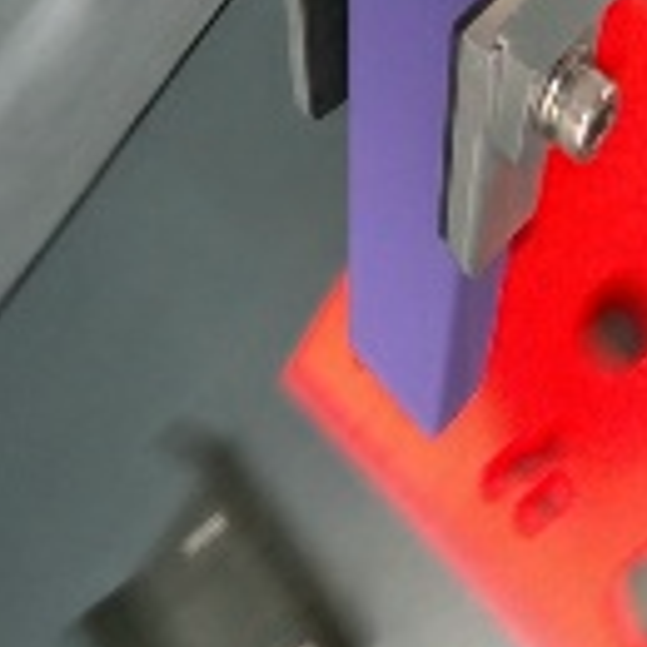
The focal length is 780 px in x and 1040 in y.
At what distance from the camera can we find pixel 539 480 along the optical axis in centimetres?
36.0

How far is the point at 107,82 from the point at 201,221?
0.09m

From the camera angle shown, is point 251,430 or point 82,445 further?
point 82,445

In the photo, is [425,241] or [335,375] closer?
[425,241]

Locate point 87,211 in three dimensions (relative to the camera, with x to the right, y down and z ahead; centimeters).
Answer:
(-15.6, -5.6, 52.5)

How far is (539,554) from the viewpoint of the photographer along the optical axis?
1.157ft

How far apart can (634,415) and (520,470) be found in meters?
0.06

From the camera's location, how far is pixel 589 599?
0.34 metres

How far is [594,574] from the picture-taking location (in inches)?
13.54

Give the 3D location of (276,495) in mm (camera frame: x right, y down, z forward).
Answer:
(-26, 74, 450)

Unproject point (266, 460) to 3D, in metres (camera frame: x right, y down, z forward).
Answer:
(-0.032, 0.059, 0.455)

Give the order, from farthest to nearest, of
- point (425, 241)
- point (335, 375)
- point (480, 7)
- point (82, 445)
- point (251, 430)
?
point (82, 445)
point (251, 430)
point (335, 375)
point (425, 241)
point (480, 7)

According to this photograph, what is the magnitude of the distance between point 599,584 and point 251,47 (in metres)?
0.33

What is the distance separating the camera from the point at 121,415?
488 millimetres

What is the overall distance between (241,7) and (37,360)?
0.719 feet

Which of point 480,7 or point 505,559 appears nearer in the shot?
point 480,7

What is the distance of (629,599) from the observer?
369mm

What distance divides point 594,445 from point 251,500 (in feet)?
0.64

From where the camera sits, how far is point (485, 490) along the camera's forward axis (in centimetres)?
36.7

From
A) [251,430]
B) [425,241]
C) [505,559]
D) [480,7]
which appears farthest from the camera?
[251,430]

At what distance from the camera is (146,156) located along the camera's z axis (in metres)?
0.52

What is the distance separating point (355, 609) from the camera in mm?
423

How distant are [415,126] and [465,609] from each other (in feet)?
1.01
